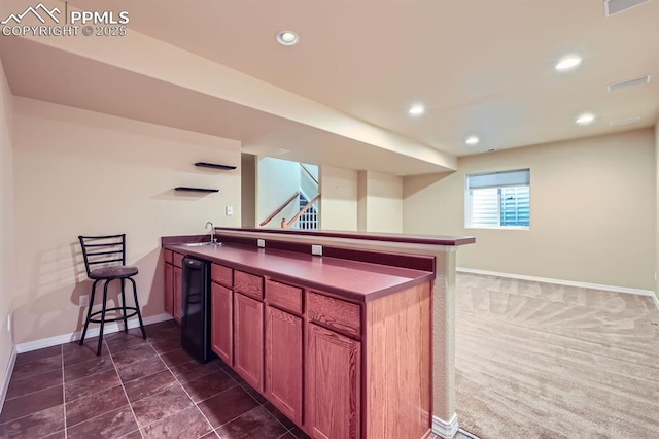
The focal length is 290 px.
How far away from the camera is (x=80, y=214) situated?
2998 millimetres

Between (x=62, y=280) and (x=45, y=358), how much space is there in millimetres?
716

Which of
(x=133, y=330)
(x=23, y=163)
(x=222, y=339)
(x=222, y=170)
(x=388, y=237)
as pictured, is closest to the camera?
(x=388, y=237)

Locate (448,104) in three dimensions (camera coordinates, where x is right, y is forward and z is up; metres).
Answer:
(1.47, 3.60, 1.42)

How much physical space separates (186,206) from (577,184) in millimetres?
6397

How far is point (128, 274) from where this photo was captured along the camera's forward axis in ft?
9.28

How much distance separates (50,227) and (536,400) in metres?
4.38

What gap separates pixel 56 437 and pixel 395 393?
1.93 metres

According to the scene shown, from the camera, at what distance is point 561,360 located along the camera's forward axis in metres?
2.54

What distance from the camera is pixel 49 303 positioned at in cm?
284

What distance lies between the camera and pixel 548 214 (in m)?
5.46

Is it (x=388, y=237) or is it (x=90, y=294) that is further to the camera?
(x=90, y=294)

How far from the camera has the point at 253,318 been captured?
1.94 metres

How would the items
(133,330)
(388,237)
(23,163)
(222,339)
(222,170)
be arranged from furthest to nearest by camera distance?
(222,170)
(133,330)
(23,163)
(222,339)
(388,237)

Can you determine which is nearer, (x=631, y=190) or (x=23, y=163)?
(x=23, y=163)

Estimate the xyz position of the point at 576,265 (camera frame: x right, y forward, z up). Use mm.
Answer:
(4367, 5156, -811)

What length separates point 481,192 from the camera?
257 inches

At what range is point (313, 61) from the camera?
2594 mm

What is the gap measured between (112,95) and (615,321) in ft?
19.4

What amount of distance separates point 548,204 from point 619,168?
1.09m

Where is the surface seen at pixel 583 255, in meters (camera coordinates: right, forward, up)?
(4.44, 5.09, -0.62)

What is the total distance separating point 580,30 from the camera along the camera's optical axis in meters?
2.17

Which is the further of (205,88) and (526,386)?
(205,88)
